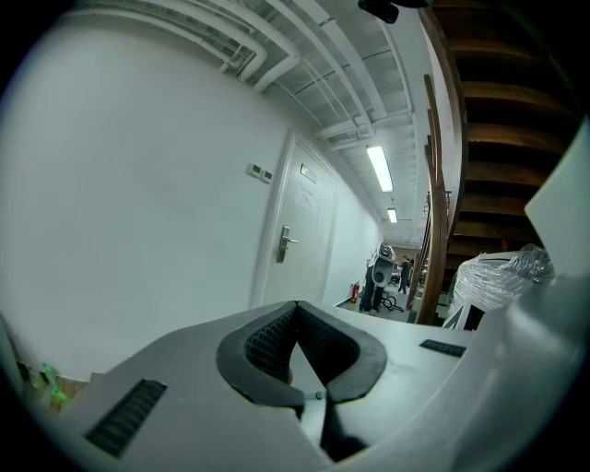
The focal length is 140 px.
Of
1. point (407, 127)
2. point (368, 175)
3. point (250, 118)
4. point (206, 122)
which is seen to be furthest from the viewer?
point (368, 175)

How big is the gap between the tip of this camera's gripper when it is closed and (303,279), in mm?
1662

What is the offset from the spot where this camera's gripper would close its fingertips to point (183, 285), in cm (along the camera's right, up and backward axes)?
(-74.3, -27.6, -63.7)

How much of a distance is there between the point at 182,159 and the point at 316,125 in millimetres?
1790

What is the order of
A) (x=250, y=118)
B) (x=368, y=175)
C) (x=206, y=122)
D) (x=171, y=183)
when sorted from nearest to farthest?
(x=171, y=183) < (x=206, y=122) < (x=250, y=118) < (x=368, y=175)

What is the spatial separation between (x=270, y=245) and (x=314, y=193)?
3.020 feet

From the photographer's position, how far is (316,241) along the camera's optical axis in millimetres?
1827

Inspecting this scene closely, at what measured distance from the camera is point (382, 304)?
2.907m

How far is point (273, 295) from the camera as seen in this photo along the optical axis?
1.350m

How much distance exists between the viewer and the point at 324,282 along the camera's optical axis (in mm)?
2039

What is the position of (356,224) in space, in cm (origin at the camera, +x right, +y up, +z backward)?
(134.7, 24.5, -292.3)

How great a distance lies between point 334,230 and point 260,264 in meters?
1.349

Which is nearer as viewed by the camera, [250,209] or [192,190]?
[192,190]

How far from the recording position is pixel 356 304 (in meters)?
2.868

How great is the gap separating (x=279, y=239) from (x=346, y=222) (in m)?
1.613

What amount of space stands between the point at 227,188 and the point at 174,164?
0.395 meters

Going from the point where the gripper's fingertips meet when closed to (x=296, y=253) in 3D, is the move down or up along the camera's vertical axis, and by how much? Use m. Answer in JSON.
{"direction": "down", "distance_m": 0.144}

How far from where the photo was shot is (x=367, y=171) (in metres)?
2.612

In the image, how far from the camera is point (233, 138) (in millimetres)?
915

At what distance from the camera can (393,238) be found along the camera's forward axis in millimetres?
4800

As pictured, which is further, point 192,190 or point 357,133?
point 357,133

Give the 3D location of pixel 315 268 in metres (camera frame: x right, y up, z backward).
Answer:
(0.280, -0.456, -1.864)

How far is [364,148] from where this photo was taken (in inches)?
79.58

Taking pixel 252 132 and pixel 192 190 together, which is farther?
pixel 252 132

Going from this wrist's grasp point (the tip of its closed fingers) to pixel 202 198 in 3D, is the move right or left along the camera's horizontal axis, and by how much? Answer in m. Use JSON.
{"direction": "left", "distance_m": 0.631}

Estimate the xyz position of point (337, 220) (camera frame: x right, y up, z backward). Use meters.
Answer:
(0.702, 0.244, -2.230)

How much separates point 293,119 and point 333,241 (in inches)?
69.01
